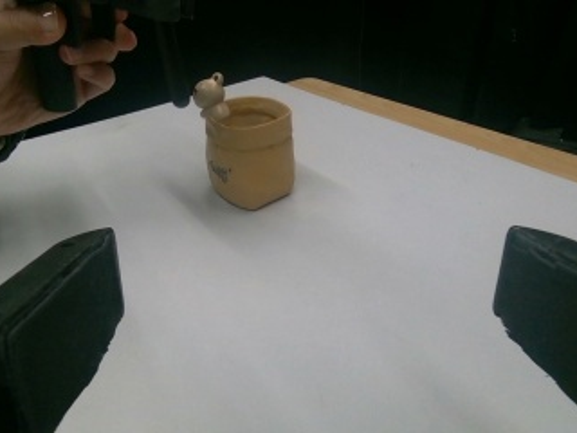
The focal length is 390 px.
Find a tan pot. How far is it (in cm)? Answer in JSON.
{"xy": [249, 154], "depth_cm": 31.4}
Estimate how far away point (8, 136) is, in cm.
29.1
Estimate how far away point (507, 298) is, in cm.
8.2
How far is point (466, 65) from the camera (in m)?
1.329
